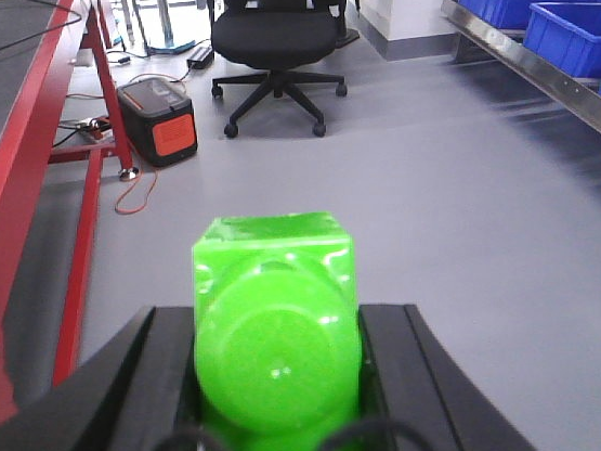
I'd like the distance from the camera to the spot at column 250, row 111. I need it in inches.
~94.0in.
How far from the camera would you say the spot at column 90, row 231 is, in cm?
~158.7cm.
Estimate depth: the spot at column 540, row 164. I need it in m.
~2.092m.
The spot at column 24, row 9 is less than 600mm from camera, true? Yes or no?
No.
